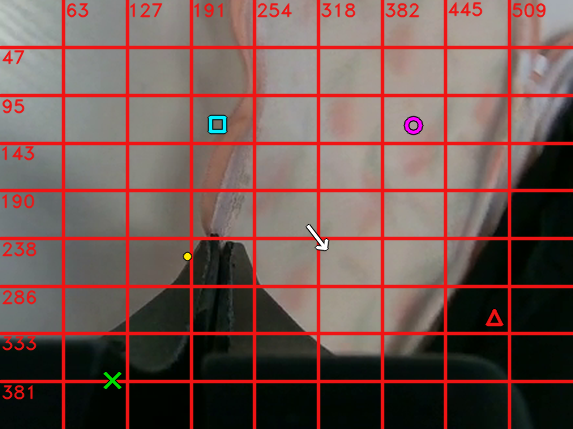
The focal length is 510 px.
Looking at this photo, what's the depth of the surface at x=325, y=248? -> 236 millimetres.
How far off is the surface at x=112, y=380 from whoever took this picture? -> 39 millimetres.
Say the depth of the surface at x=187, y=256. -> 198 millimetres.
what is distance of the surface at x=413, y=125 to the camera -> 251 millimetres.
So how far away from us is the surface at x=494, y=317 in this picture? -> 267 millimetres.
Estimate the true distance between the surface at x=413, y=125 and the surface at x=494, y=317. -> 105 millimetres.
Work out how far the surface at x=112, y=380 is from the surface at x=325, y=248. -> 199 millimetres.
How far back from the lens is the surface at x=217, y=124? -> 193 millimetres.
